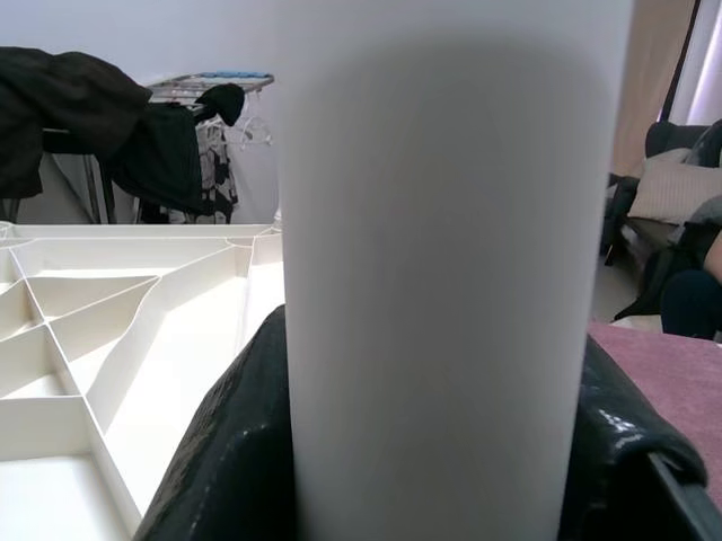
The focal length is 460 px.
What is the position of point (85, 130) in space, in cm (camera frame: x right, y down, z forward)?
(-52.6, -25.2, 84.9)

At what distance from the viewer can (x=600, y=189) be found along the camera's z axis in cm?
5.9

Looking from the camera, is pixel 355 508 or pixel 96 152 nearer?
pixel 355 508

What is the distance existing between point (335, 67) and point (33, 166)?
97.9cm

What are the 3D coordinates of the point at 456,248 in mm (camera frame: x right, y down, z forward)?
(11, -2, 57)

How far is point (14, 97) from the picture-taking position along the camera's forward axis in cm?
78.6

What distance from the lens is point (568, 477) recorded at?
58 mm

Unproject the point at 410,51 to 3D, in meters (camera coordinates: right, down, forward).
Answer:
(0.005, -0.025, 0.052)

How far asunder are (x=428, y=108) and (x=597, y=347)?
0.157 feet

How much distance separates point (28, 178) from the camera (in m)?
0.814

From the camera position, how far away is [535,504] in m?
0.057

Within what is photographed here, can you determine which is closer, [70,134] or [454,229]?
[454,229]

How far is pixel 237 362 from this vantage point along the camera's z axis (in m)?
0.068

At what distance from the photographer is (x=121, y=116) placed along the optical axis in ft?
2.889

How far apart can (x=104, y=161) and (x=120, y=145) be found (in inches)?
1.69

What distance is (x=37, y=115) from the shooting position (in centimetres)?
81.5

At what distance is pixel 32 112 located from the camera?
807mm

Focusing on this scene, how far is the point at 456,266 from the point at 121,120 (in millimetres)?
996

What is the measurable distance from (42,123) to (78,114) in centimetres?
6.1

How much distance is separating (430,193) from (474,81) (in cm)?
1.4

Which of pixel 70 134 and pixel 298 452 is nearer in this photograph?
pixel 298 452
